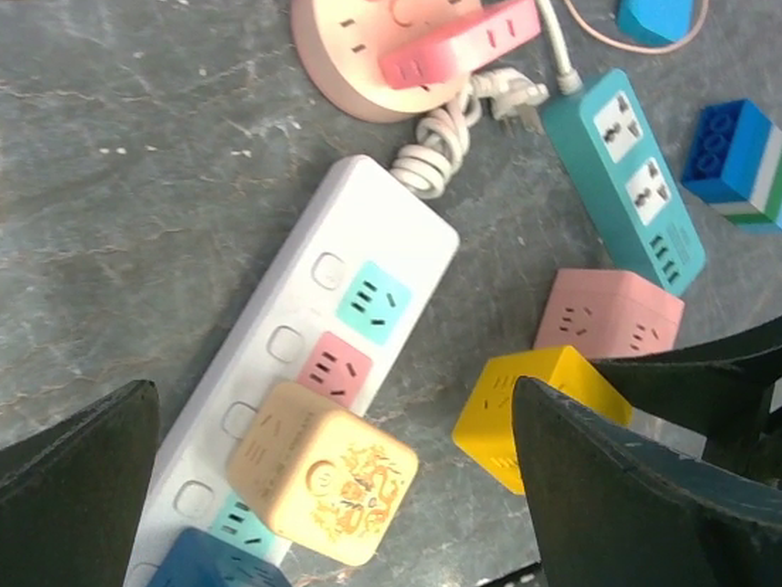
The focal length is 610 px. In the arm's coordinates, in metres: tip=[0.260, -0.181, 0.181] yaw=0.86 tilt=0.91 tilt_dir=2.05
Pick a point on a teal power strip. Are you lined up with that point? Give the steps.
Teal power strip: at (595, 125)
Where the gripper would land if lowered straight down: (184, 336)
Error right in the picture ≈ 0.244 m
Error up in the picture ≈ 0.121 m
Picture right, in the arm's axes = (cos(yaw), sin(yaw)) = (cos(0.86), sin(0.86)) = (0.652, 0.758)
Picture up, in the arm's axes = (-sin(yaw), cos(yaw)) = (-0.758, 0.652)
Move = error right × picture right + error up × picture up = 0.244 × (0.652, 0.758) + 0.121 × (-0.758, 0.652) = (0.067, 0.264) m
Target = tip + move = (0.260, -0.181) + (0.067, 0.264) = (0.327, 0.083) m
Length of the move = √(0.067² + 0.264²) = 0.272 m
Lined up (within 0.02 m)? 0.272 ≥ 0.02, so no
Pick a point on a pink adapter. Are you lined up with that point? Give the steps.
Pink adapter: at (612, 315)
Where the gripper would land if lowered straight down: (184, 336)
Error right in the picture ≈ 0.237 m
Error up in the picture ≈ 0.006 m
Picture right, in the arm's axes = (cos(yaw), sin(yaw)) = (cos(0.86), sin(0.86)) = (0.652, 0.758)
Picture up, in the arm's axes = (-sin(yaw), cos(yaw)) = (-0.758, 0.652)
Move = error right × picture right + error up × picture up = 0.237 × (0.652, 0.758) + 0.006 × (-0.758, 0.652) = (0.150, 0.184) m
Target = tip + move = (0.260, -0.181) + (0.150, 0.184) = (0.410, 0.003) m
Length of the move = √(0.150² + 0.184²) = 0.237 m
Lined up (within 0.02 m)? 0.237 ≥ 0.02, so no
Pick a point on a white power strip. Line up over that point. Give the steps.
White power strip: at (367, 253)
Where the gripper would land if lowered straight down: (184, 336)
Error right in the picture ≈ 0.086 m
Error up in the picture ≈ 0.041 m
Picture right, in the arm's axes = (cos(yaw), sin(yaw)) = (cos(0.86), sin(0.86)) = (0.652, 0.758)
Picture up, in the arm's axes = (-sin(yaw), cos(yaw)) = (-0.758, 0.652)
Move = error right × picture right + error up × picture up = 0.086 × (0.652, 0.758) + 0.041 × (-0.758, 0.652) = (0.025, 0.092) m
Target = tip + move = (0.260, -0.181) + (0.025, 0.092) = (0.285, -0.089) m
Length of the move = √(0.025² + 0.092²) = 0.095 m
Lined up already (within 0.02 m)? 0.095 ≥ 0.02, so no
